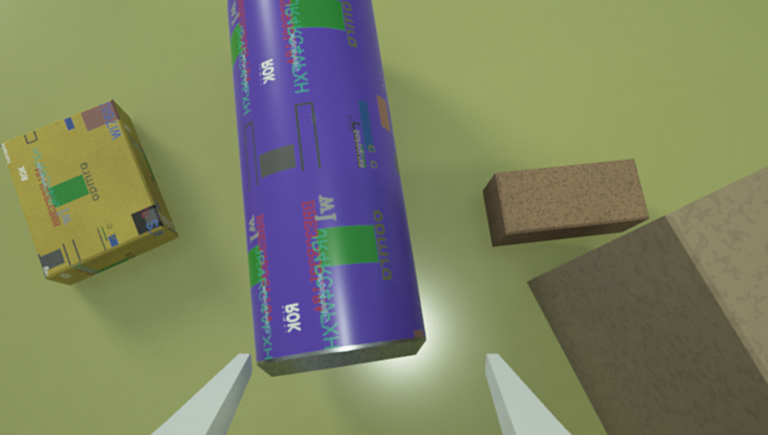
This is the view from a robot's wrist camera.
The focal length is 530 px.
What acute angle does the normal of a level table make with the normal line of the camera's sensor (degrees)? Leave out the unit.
15

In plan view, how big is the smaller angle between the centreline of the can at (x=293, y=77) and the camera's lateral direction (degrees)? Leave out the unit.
82

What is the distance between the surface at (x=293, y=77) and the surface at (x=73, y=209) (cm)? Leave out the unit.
9.3

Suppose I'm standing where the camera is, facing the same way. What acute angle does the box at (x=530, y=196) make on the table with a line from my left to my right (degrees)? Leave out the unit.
7

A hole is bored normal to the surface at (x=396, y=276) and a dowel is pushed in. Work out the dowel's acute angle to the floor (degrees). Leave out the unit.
46

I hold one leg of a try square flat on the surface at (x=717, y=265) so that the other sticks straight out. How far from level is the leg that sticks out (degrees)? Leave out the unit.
90

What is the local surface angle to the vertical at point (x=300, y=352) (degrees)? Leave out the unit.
65

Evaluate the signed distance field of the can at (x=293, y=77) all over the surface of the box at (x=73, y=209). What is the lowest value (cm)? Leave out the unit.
3.1

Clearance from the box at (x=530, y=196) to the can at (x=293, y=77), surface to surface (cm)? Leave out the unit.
3.4

